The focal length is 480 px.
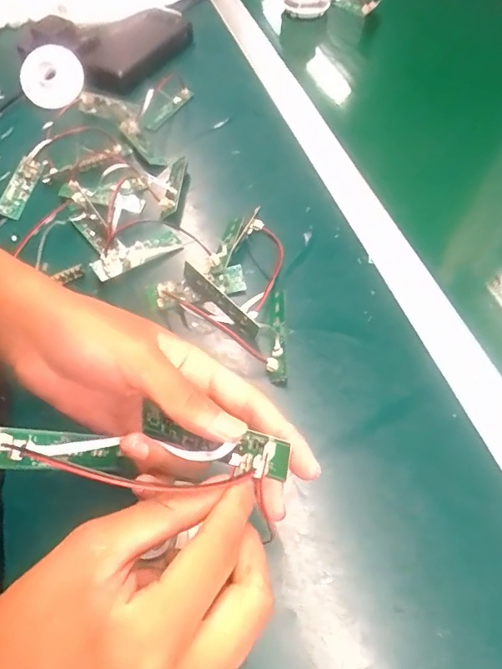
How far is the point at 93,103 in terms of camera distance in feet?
1.714

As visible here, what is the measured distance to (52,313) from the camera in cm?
23.4

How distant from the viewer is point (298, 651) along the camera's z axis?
27.1 cm

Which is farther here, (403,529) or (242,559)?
(403,529)

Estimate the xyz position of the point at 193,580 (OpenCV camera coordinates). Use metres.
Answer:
(-0.020, 0.087, 0.169)

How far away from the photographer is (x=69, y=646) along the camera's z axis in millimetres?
152

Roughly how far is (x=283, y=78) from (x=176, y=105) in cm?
13.2

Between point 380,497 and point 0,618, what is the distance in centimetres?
22.7

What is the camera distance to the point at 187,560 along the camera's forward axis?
17.4 centimetres

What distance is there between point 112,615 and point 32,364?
0.134 meters

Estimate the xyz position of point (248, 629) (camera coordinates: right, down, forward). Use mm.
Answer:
(-1, 108, 174)

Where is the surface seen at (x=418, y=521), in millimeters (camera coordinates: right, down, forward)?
(109, 122, 310)

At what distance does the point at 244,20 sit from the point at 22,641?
27.11 inches

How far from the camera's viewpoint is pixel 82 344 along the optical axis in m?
0.220

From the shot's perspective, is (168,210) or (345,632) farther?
(168,210)

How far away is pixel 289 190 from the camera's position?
18.39 inches

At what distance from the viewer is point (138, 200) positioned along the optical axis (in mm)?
458

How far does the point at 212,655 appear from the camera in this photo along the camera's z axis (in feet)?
0.540

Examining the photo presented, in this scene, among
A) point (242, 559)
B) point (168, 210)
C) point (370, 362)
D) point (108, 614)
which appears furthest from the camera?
point (168, 210)

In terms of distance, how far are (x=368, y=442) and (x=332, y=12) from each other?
529 millimetres

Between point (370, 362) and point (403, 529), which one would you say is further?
point (370, 362)

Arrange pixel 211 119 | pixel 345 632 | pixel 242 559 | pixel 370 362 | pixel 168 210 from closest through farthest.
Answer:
pixel 242 559 < pixel 345 632 < pixel 370 362 < pixel 168 210 < pixel 211 119

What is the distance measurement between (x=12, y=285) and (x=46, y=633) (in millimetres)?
167
